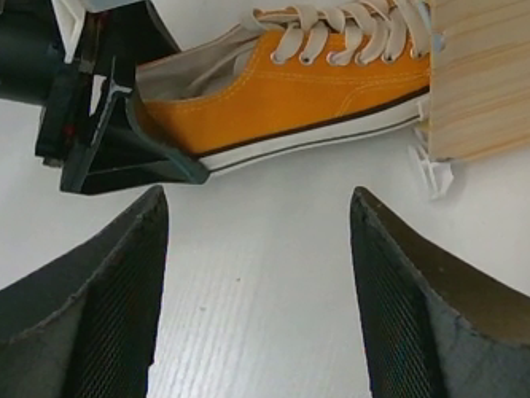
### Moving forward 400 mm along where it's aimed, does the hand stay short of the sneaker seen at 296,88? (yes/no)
No.

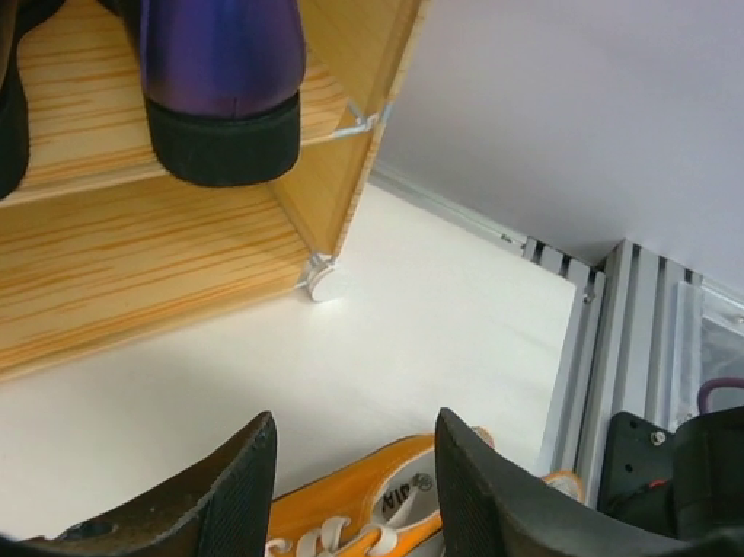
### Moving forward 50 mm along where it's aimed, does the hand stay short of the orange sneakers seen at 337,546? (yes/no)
No.

